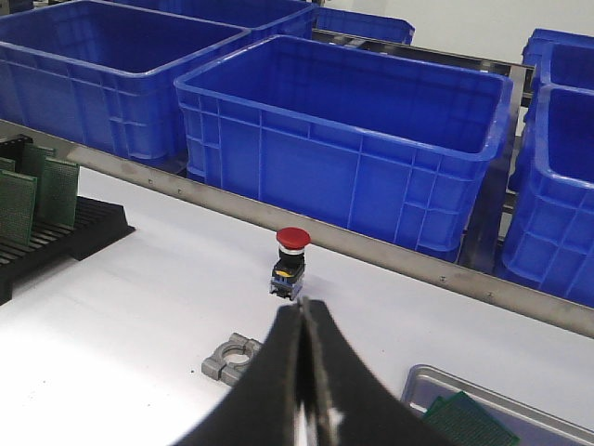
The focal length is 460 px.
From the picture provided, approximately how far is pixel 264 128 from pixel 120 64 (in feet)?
2.06

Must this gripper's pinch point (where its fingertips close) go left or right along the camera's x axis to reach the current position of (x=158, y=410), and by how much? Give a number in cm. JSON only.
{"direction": "left", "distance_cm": 11.5}

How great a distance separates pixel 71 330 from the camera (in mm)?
448

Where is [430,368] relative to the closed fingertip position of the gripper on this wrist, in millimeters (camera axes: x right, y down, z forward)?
(128, 119, 328)

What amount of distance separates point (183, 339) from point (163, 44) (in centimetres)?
72.8

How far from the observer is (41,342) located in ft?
1.41

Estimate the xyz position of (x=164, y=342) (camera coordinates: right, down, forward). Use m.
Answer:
(-0.127, 0.127, 0.449)

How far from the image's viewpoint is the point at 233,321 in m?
0.48

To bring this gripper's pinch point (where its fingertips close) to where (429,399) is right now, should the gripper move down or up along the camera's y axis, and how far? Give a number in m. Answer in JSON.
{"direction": "down", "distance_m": 0.138}

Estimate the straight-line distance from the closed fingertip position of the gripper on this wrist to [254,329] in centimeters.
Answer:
37.5

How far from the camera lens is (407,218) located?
1.893 ft

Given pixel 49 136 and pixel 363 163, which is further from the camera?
pixel 49 136

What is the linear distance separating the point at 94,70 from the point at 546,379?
2.276 feet

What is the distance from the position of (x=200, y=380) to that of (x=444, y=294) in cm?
31.8

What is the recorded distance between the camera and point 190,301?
0.51 m

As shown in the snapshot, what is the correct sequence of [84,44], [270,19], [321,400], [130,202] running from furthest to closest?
1. [270,19]
2. [84,44]
3. [130,202]
4. [321,400]

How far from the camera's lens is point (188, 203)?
709 millimetres

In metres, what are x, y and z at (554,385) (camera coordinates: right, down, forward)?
(0.258, 0.171, 0.456)

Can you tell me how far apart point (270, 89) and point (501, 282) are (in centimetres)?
54.1

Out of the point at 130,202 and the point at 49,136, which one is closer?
the point at 130,202

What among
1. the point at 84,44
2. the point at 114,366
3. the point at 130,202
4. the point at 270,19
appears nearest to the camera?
the point at 114,366

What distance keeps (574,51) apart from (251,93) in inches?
26.48

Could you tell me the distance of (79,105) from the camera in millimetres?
731

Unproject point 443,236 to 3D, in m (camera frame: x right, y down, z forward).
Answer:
(0.185, 0.030, 0.570)

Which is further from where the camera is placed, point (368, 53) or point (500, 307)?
point (368, 53)

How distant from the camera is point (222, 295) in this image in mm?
522

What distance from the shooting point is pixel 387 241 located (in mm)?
608
